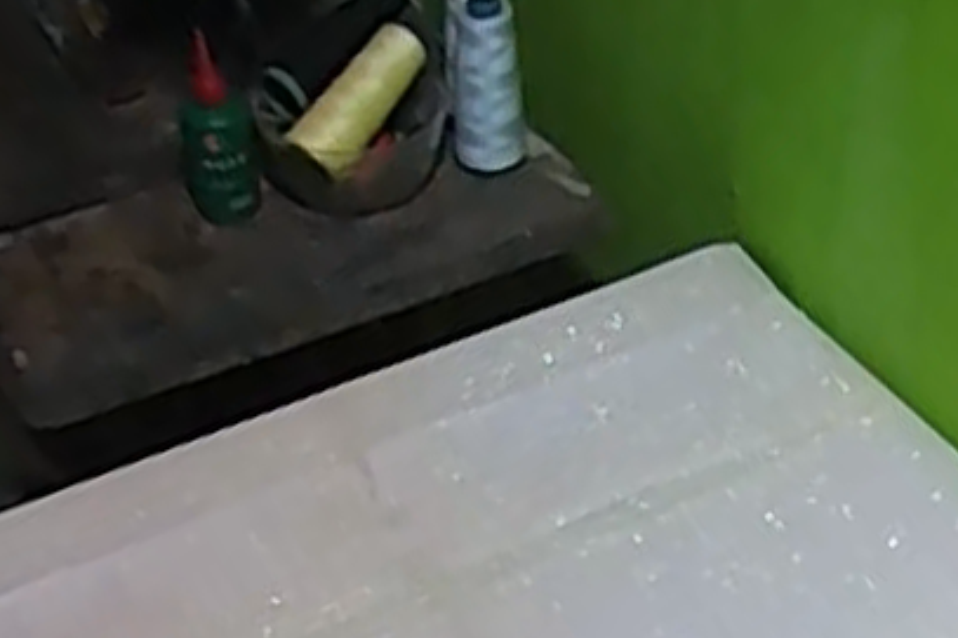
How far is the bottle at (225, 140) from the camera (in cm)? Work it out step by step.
Edges: (200, 29), (225, 226)
Actual span ≈ 12.2 cm
Span in pixels = √((225 - 200)² + (226 - 29)²) = 199 px
Focal length ≈ 1570 px
Depth = focal length × actual span / span in pixels = 1570 × 12.2 / 199 = 96.3 cm
